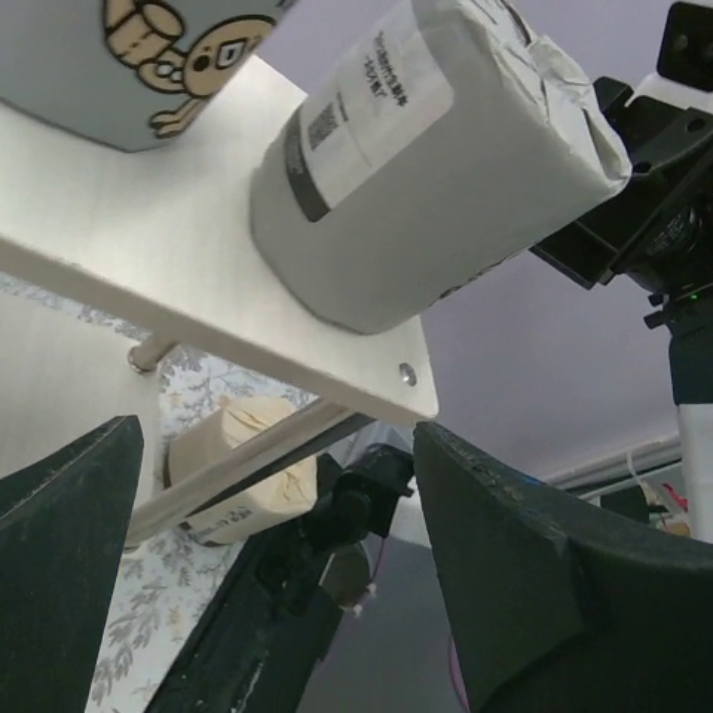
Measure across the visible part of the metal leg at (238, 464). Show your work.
True size ≈ 2.5 cm
Edge pixels: (231, 451), (250, 486)
Size in pixels = √((250 - 231)² + (486 - 451)²) = 40 px
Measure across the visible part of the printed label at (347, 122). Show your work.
True size ≈ 6.5 cm
Edge pixels: (287, 174), (429, 52)
Size in pixels = √((429 - 287)² + (174 - 52)²) = 187 px
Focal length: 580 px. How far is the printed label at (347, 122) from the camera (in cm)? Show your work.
Depth = focal length · true size / size in pixels = 580 · 6.5 / 187 = 20.2 cm
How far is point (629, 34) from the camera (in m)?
0.55
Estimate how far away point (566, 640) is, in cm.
7.0
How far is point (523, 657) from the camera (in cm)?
8.3
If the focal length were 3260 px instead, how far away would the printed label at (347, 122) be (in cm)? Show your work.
Depth = focal length · true size / size in pixels = 3260 · 6.5 / 187 = 113.3 cm
